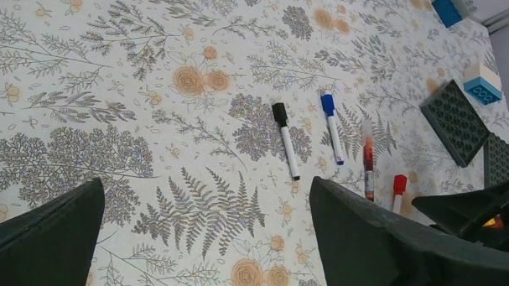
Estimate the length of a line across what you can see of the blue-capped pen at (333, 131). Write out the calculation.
Real span ≈ 10.5 cm
Edges: (325, 93), (341, 164)
Span in the image = √((341 - 325)² + (164 - 93)²) = 73 px
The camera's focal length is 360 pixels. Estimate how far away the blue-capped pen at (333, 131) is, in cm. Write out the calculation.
Distance from the camera = focal length · real span / span in the image = 360 · 10.5 / 73 = 51.8 cm
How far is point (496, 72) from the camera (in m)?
0.805
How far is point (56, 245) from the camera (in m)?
0.102
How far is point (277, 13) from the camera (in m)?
0.546
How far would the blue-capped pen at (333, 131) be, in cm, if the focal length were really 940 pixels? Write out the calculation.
Distance from the camera = focal length · real span / span in the image = 940 · 10.5 / 73 = 135.2 cm
